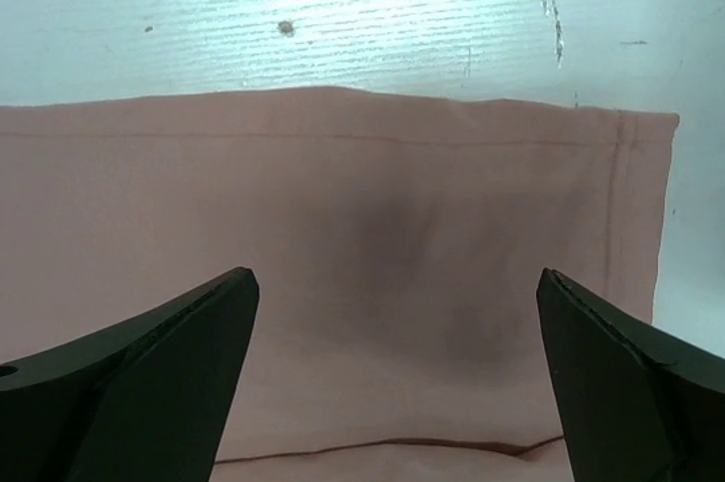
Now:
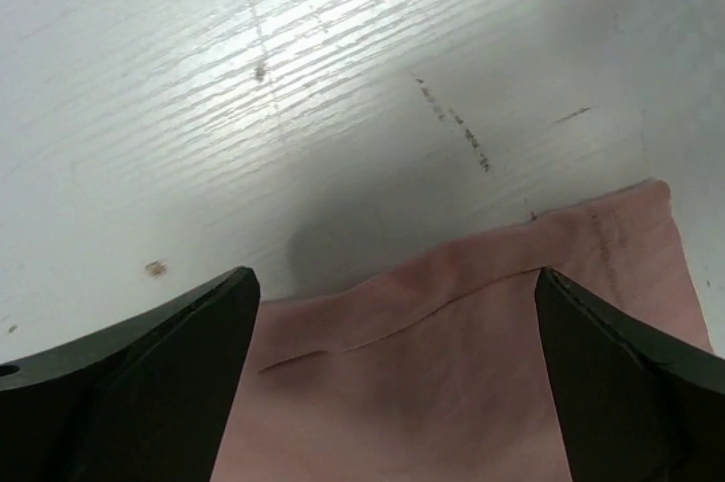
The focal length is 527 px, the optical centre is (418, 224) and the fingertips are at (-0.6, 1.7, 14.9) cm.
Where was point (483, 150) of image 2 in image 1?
[562, 41]
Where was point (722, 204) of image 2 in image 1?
[707, 152]
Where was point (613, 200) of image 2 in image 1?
[637, 113]
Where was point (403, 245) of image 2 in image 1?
[475, 89]
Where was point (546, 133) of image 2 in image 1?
[610, 48]
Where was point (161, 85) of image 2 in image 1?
out of view
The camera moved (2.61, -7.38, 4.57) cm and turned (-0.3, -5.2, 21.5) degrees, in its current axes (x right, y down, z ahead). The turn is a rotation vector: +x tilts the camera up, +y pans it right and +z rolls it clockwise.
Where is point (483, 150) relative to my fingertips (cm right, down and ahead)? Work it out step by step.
Match in image 1: (562, 41)
Lens distortion: small
With the camera's turn undone = (562, 41) rotated by (0.3, 5.2, -21.5) degrees = (533, -16)
Shift in y = -16 - 150 = -166 px
Pixels from centre = -16 - 224 = -240 px
Depth = (focal length * move down - pixels from centre * move ahead) / shift = (527 * (-7.38) - (-240) * 4.57) / (-166) = (-3889.26 - (-1096.8)) / (-166) = -2792.46 / (-166) = 16.8 cm
Right of the camera = (x - centre x) * depth / focal length = (483 - 418) * 16.8 / 527 = 2.1 cm
Down from the camera = (y - centre y) * depth / focal length = (150 - 224) * 16.8 / 527 = -2.4 cm
Offset = (right, down, depth) - fingertips = (2.1, -2.4, 16.8) - (-0.6, 1.7, 14.9) = (2.7, -4.1, 1.9) cm
Between the fingers? no
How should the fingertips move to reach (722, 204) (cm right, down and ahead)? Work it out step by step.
Match in image 1: (707, 152)
Lens distortion: small
With the camera's turn undone = (707, 152) rotated by (0.3, 5.2, -21.5) degrees = (721, 30)
Shift in y = 30 - 204 = -174 px
Pixels from centre = 30 - 224 = -194 px
Depth = (focal length * move down - pixels from centre * move ahead) / shift = (527 * (-7.38) - (-194) * 4.57) / (-174) = (-3889.26 - (-886.58)) / (-174) = -3002.68 / (-174) = 17.3 cm
Right of the camera: about 10.2 cm
Down from the camera: about -0.7 cm
Offset = (right, down, depth) - fingertips = (10.2, -0.7, 17.3) - (-0.6, 1.7, 14.9) = (10.8, -2.4, 2.4) cm
Between the fingers? no
